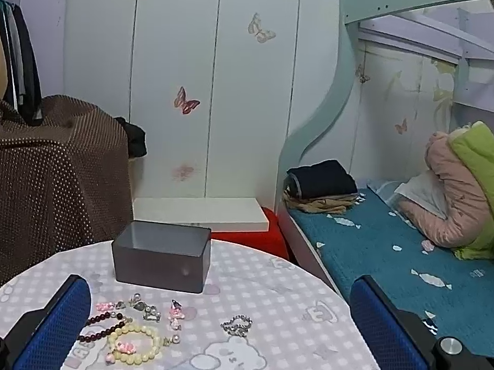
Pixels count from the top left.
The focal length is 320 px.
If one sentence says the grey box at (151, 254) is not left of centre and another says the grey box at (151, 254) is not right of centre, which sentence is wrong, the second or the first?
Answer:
The first.
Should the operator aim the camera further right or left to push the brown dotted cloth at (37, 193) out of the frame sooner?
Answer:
Right.
